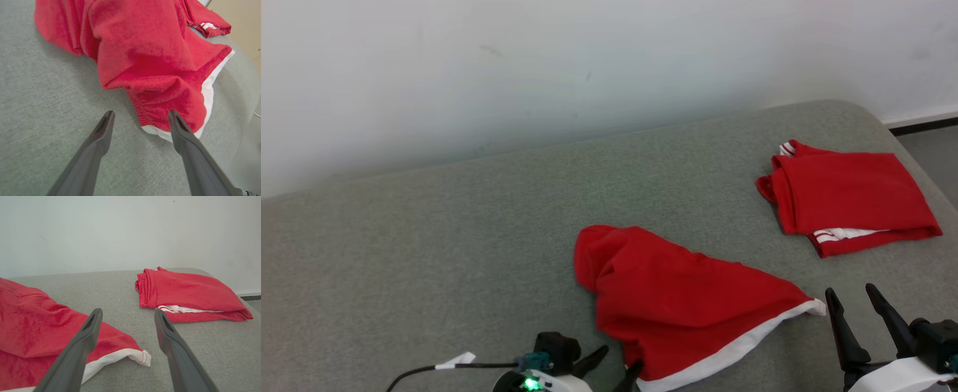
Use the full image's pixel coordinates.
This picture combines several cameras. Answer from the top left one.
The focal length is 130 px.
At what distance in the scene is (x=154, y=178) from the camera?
117mm

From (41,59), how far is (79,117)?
0.071 m

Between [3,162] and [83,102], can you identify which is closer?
[3,162]

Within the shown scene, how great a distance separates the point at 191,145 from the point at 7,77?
0.151 metres

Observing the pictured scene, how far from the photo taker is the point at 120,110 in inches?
5.30

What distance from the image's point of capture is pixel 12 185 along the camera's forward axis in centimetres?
8.8

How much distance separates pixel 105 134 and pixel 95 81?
72 millimetres

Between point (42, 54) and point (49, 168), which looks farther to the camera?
point (42, 54)

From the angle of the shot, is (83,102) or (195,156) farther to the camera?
(83,102)

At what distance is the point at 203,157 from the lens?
6.2 centimetres

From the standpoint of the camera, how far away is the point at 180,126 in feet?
0.266

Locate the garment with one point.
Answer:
(149,54)

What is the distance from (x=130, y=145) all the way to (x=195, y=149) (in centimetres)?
6.8

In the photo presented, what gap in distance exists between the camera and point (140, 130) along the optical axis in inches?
5.23

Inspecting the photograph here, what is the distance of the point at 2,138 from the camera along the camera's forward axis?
0.097 meters

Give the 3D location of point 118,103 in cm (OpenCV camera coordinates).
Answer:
(-1.2, 0.6, 13.7)

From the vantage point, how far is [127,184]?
4.30 inches

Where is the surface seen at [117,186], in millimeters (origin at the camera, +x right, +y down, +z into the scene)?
(-10, 69, 107)
